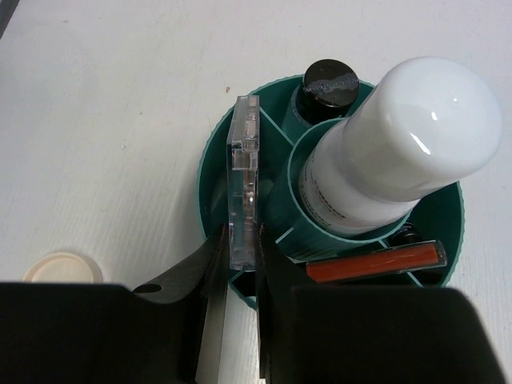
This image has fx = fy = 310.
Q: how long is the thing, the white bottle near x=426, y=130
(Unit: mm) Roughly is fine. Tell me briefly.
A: It's about 75 mm long.
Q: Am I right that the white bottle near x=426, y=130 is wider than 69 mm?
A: No
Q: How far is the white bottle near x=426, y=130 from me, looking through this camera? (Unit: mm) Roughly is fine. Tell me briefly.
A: 78 mm or so.
